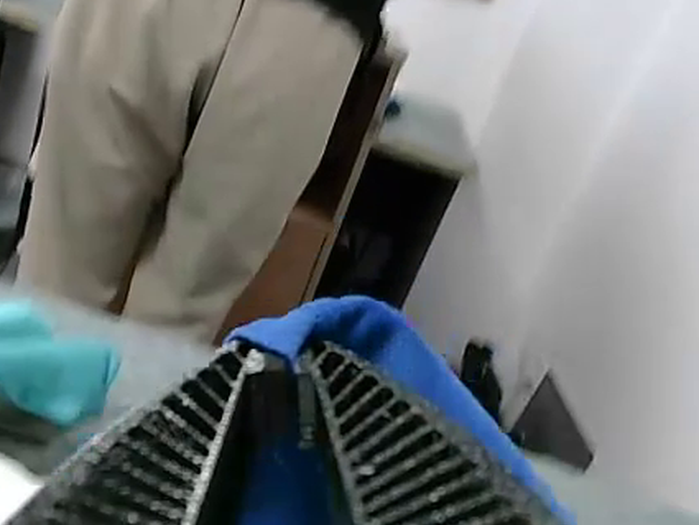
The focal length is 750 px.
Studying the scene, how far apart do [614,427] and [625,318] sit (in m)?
0.18

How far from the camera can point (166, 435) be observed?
0.328 feet

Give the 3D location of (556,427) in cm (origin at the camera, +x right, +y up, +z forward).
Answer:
(38.5, -30.5, 144.2)

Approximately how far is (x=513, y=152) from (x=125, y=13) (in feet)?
3.51

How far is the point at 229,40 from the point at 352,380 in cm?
75.3

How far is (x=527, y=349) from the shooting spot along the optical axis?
1.59m

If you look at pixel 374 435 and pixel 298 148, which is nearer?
pixel 374 435

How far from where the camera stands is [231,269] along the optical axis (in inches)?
38.01

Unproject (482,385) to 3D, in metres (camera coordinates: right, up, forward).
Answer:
(0.288, -0.266, 1.662)

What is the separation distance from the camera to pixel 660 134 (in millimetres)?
1281

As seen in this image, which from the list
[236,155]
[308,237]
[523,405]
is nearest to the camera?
[236,155]

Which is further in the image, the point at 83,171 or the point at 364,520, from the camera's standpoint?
the point at 83,171

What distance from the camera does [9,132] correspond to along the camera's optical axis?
1.97m

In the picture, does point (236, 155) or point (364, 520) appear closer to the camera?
point (364, 520)

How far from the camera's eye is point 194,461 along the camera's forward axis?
0.10 m

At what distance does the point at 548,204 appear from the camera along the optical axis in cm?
156.4

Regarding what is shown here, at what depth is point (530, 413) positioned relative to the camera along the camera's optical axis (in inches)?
60.54

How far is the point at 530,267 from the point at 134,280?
91.1cm

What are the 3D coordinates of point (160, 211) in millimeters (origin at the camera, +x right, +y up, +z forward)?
(-243, 65, 949)

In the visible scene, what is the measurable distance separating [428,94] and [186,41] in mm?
1051

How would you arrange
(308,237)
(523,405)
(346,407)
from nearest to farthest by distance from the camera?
1. (346,407)
2. (308,237)
3. (523,405)

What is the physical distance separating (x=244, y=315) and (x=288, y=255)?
13.4 cm

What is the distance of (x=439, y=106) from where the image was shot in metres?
1.78
